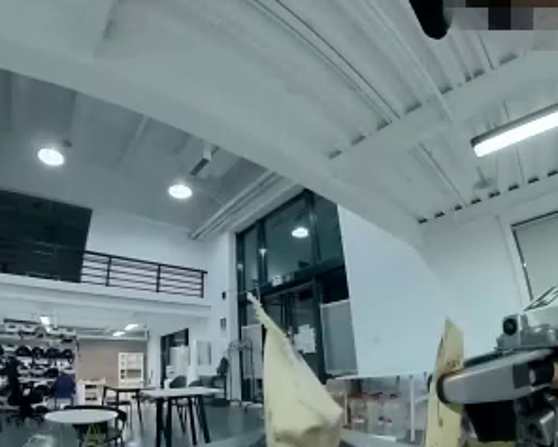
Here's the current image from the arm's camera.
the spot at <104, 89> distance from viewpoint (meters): 1.42
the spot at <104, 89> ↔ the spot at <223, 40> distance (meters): 0.70
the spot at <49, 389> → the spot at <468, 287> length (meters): 7.65
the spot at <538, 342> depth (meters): 0.19
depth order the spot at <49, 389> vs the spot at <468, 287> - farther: spot at <49, 389>
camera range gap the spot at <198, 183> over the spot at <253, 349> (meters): 1.08
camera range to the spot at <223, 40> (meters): 1.55
